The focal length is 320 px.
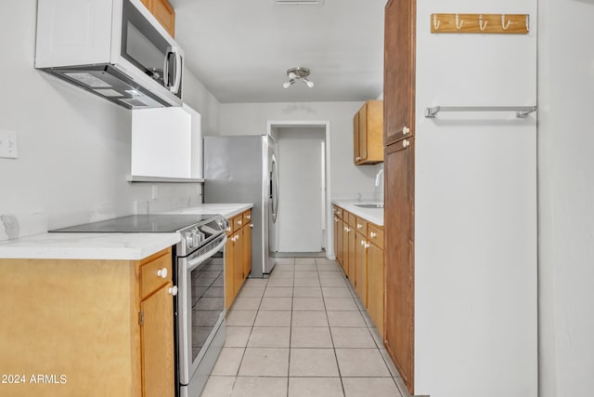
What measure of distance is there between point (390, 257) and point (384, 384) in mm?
690

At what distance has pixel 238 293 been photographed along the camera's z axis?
3189 millimetres

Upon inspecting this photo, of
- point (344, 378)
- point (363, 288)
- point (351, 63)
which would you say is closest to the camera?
point (344, 378)

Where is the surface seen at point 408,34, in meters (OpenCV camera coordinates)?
(0.54, -0.78, 1.51)

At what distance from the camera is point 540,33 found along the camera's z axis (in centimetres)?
144

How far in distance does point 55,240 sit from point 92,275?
0.82 feet

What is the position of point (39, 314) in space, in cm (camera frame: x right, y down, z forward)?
(-84, 38, 103)

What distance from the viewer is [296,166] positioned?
17.2 ft

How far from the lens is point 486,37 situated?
4.81 feet

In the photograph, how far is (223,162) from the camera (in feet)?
12.3

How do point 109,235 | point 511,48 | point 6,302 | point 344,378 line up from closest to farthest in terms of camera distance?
point 6,302, point 109,235, point 511,48, point 344,378

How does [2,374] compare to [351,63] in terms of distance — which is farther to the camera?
[351,63]

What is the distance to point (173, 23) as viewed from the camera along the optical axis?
2197mm

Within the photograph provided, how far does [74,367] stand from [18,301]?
28 centimetres

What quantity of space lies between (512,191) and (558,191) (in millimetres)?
164

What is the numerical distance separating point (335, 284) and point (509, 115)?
2455 millimetres

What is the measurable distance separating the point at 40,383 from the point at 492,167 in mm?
1959

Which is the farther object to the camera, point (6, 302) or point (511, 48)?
point (511, 48)

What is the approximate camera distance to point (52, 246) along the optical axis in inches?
39.4

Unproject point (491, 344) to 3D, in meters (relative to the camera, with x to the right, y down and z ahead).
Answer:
(0.91, 0.68, 1.48)

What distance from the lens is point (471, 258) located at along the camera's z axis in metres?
1.48

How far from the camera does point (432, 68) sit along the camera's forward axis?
1.47m
